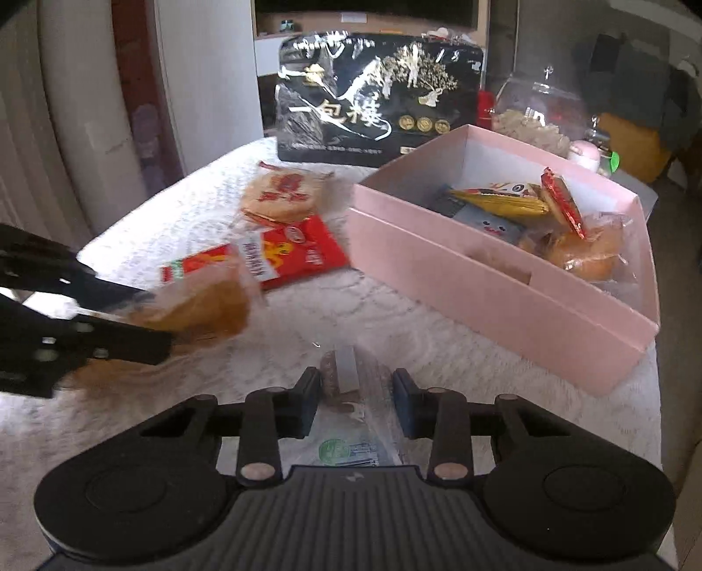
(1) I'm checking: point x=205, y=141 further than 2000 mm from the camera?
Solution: no
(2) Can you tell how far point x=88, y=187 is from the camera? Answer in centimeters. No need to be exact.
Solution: 100 cm
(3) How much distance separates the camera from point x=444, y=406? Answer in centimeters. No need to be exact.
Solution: 8 cm
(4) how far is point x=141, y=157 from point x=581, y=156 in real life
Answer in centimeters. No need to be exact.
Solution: 173 cm
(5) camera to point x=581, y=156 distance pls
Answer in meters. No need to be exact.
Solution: 0.46 m
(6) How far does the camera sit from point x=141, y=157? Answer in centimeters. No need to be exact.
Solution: 127 cm
